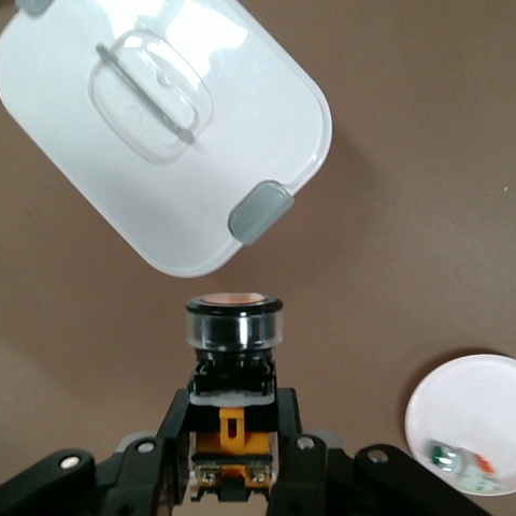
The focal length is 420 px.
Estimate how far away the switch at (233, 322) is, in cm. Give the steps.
Actual size: about 3.1 cm
Edges: (188, 322), (282, 322)
Size in pixels = 282 - 188 = 94 px
Depth = focal length * actual size / size in pixels = 420 * 3.1 / 94 = 13.9 cm
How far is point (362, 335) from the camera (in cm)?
54.5
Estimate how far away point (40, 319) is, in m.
0.621
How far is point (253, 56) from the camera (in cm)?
38.0
